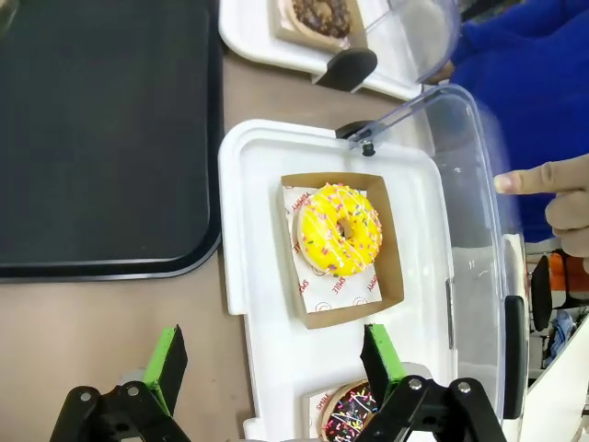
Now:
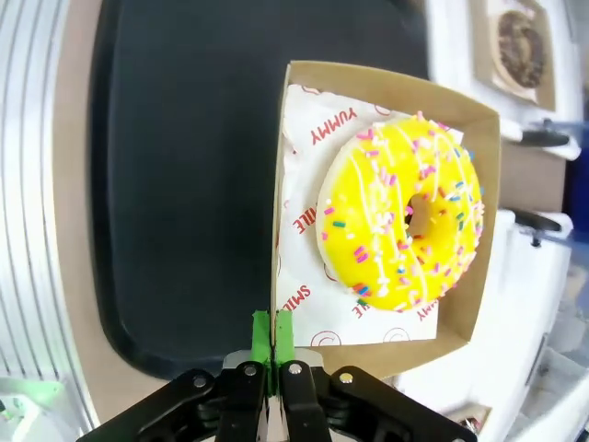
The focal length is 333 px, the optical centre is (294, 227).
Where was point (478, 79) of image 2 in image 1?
[276, 35]
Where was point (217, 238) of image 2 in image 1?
[44, 152]
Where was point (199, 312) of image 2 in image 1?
[23, 217]
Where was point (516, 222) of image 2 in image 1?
[339, 137]
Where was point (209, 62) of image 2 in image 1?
[59, 39]
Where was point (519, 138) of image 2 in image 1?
[325, 71]
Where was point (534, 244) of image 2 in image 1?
[365, 152]
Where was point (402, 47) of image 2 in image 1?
[203, 20]
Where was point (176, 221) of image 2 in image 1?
[18, 139]
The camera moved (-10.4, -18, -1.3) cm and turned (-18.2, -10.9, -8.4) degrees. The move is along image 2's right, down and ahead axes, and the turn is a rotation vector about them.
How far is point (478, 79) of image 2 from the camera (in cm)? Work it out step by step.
Same point in image 1: (276, 35)
Lens distortion: too large to triangulate
Estimated depth ≈ 27.3 cm
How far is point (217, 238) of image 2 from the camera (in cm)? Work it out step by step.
Same point in image 1: (44, 152)
Lens distortion: too large to triangulate
Estimated depth ≈ 24.4 cm
